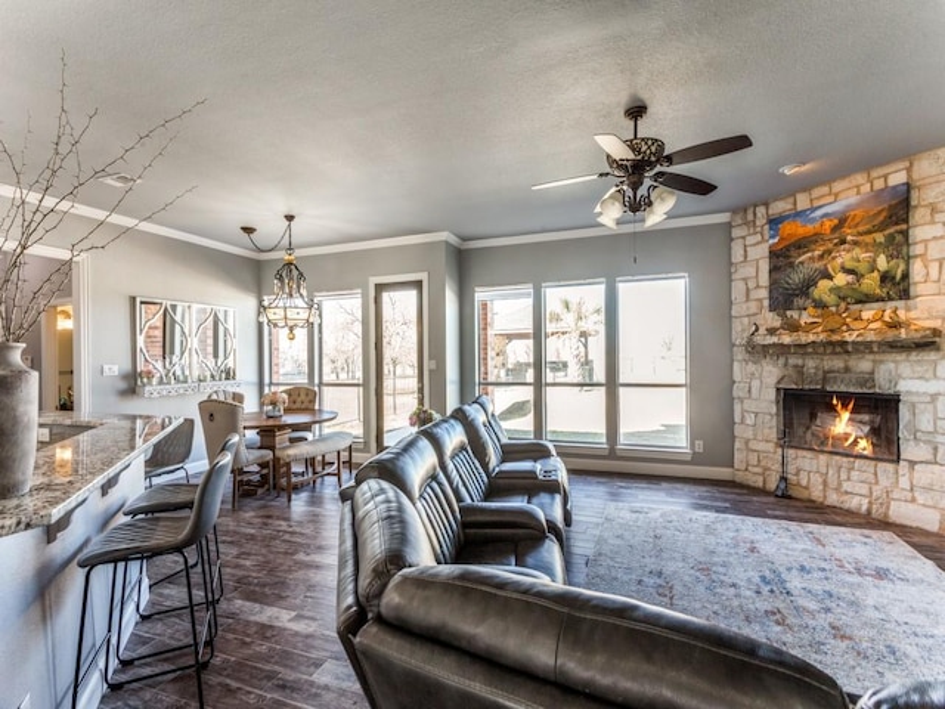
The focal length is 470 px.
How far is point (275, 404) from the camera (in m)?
4.988
